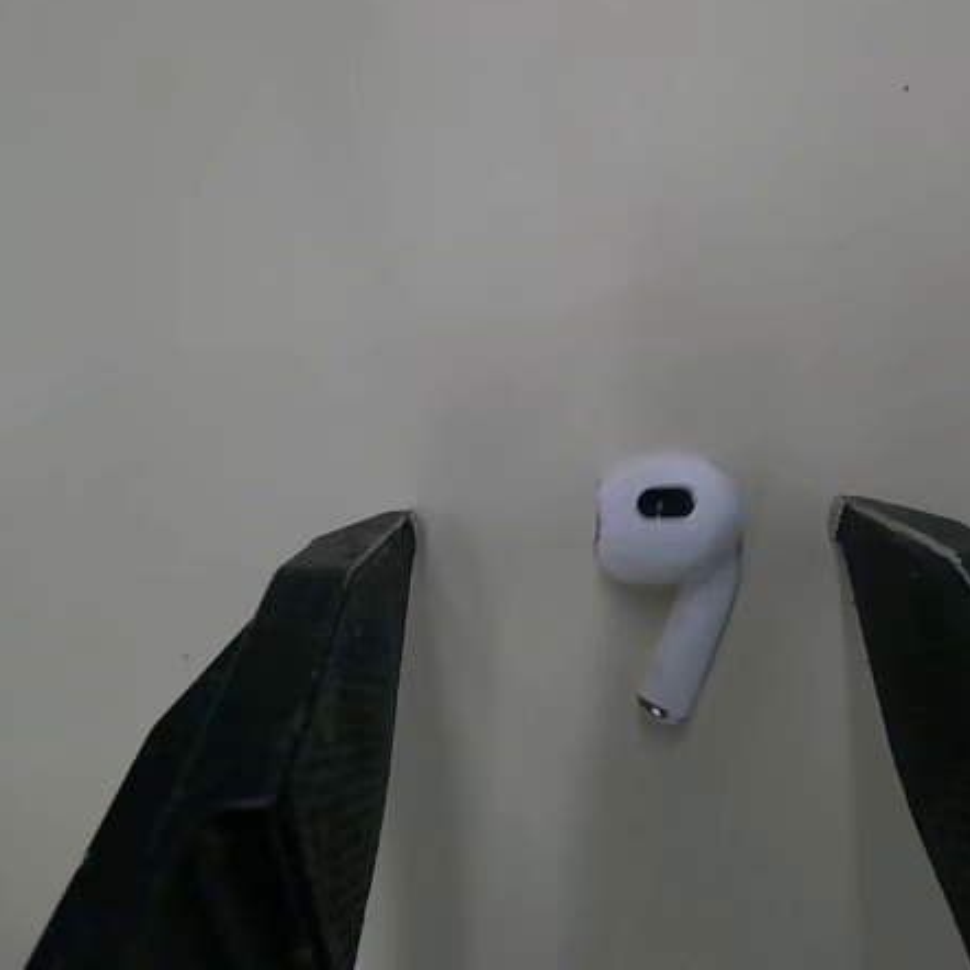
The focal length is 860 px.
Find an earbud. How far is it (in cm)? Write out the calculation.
Position in the image: (668, 508)
Opposite edges: (661, 720), (672, 453)
Size in the image = √((672 − 661)² + (720 − 453)²) = 267 px
Actual size ≈ 3.2 cm
Distance = focal length × actual size ÷ size in the image = 860 × 3.2 ÷ 267 = 10.3 cm
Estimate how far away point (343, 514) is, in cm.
10.7
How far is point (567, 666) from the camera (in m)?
0.10
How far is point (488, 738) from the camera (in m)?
0.10
